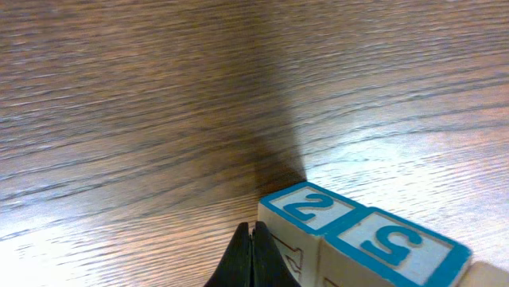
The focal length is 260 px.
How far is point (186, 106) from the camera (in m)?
0.095
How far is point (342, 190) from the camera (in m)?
0.121
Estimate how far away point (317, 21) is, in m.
0.098
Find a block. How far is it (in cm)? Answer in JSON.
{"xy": [380, 251], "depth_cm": 6.8}
